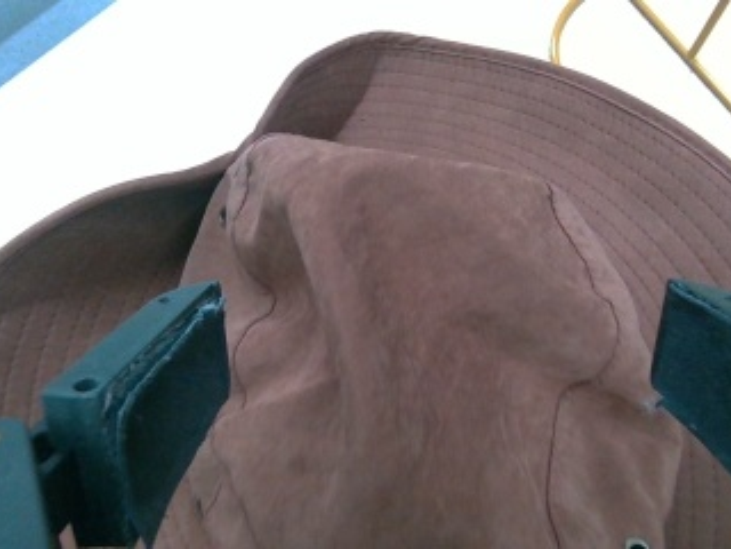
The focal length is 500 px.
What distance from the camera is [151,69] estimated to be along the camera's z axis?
340 mm

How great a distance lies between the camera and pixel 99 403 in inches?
2.44

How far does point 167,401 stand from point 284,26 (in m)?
0.33

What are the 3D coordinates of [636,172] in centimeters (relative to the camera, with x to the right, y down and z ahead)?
(13.6, -5.1, 24.2)

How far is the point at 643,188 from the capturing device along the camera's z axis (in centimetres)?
24.0

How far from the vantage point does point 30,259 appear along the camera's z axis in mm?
208

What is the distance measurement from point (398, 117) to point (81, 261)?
176 mm

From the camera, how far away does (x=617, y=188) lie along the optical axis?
24.6 cm

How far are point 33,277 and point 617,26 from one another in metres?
0.35

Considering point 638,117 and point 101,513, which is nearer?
point 101,513

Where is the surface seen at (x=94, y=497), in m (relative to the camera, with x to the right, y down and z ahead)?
(-0.035, 0.029, 0.065)

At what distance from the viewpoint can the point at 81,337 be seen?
9.00 inches

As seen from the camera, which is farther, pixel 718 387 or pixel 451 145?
pixel 451 145

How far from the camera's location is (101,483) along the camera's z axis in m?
0.06

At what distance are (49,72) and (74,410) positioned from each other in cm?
37.4

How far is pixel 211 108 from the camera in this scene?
1.056 ft

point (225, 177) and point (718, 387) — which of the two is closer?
point (718, 387)
